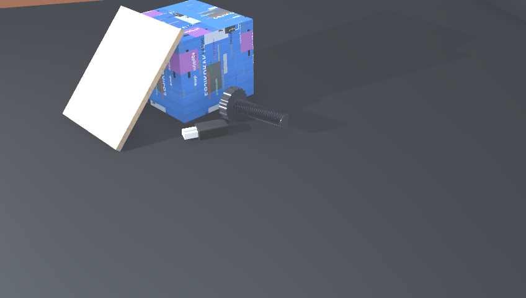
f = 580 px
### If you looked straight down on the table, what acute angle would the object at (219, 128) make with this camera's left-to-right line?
Around 21 deg

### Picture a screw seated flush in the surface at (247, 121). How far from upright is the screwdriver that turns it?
Around 0 deg

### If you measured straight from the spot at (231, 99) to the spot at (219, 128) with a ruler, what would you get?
Around 0.039m

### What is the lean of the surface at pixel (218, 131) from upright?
Around 1 deg

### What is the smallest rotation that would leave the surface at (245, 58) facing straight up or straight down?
Around 90 deg

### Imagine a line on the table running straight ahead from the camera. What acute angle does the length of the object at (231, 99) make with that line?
Around 54 deg

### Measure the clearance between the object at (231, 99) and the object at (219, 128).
Around 0.006m

